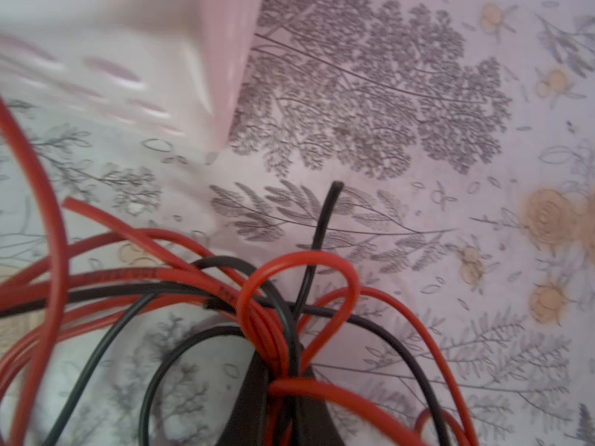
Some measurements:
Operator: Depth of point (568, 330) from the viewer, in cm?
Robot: 13 centimetres.
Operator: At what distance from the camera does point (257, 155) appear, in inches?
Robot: 4 inches.
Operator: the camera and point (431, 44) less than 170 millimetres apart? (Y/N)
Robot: Y.
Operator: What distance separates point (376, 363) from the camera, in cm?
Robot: 11 centimetres.
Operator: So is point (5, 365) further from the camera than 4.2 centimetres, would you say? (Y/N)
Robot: Y.
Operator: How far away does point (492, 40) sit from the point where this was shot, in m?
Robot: 0.13 metres.
